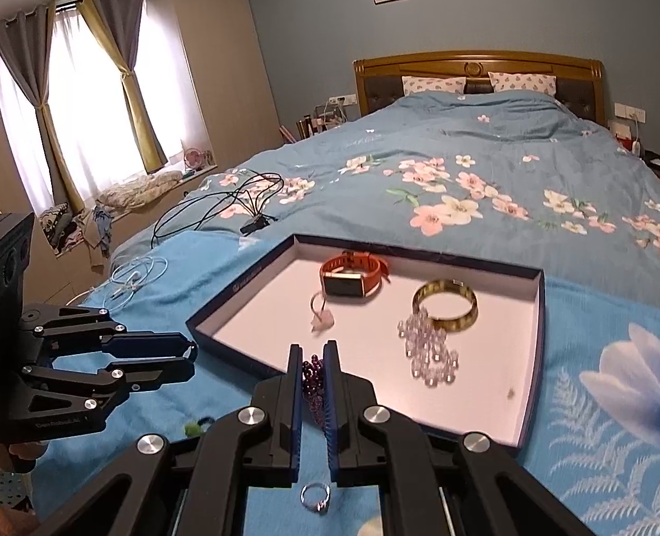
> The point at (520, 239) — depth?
About 47.9 cm.
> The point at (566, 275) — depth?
About 38.9 cm.
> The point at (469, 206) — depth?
About 58.1 cm.
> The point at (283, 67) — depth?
About 249.9 cm.
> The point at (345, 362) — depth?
About 26.0 cm.
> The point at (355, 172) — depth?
About 80.3 cm.
